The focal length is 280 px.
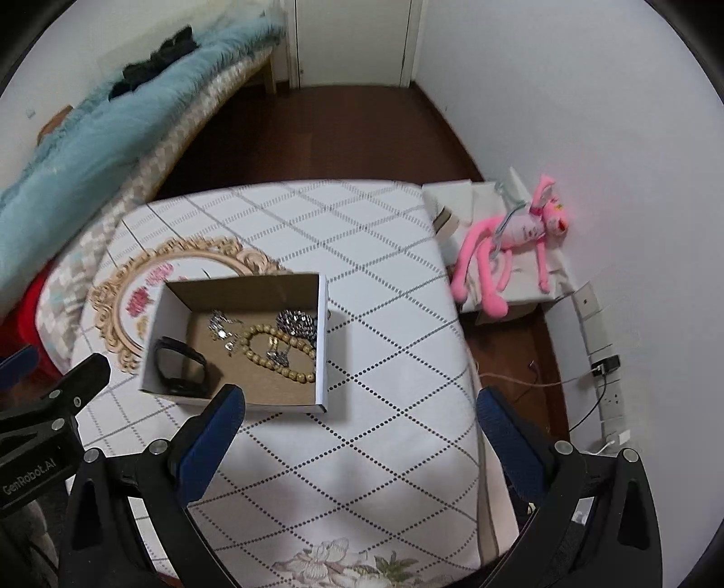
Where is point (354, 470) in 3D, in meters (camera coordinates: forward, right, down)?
(0.241, -0.005, 0.160)

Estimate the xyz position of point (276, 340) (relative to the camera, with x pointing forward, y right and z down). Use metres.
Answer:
(0.293, -0.090, 0.036)

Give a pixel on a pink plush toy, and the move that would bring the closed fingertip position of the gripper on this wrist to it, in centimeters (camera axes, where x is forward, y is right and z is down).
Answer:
(522,229), offset (50.7, 43.5, -24.5)

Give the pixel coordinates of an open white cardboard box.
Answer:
(322,344)

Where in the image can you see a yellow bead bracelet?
(277, 355)

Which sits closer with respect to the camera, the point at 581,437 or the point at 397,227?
the point at 397,227

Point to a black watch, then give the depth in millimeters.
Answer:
[181,364], 271 millimeters

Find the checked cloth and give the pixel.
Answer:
[385,317]

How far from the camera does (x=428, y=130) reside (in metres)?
1.34

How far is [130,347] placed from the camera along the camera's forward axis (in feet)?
0.91

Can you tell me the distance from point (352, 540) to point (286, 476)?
9.5 cm

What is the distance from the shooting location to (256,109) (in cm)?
142.2

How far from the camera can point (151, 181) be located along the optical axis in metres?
0.48

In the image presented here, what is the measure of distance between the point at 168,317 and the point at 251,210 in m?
0.21

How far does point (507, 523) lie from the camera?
216 mm

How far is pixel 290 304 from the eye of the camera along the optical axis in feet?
0.98

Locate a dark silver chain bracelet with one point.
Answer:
(297, 322)

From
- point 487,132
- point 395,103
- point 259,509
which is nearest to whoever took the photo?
point 259,509

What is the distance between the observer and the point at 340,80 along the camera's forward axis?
163.6 centimetres

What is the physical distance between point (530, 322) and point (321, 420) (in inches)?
32.01

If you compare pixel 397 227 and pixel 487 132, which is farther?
pixel 487 132

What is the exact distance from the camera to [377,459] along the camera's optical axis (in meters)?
0.25

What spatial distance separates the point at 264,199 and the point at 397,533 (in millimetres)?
473
